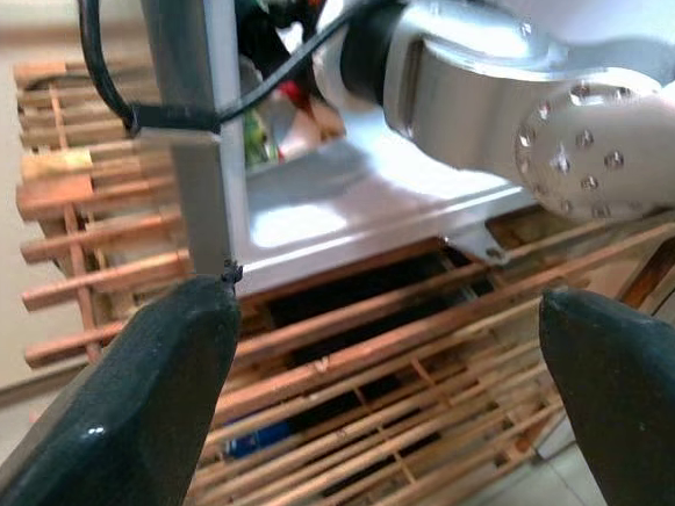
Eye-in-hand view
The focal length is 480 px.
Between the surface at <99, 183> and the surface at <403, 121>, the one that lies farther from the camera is the surface at <99, 183>.
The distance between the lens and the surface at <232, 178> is 22.6 centimetres.
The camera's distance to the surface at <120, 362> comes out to 6.5 centimetres.
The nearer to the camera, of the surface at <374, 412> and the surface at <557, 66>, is the surface at <557, 66>.
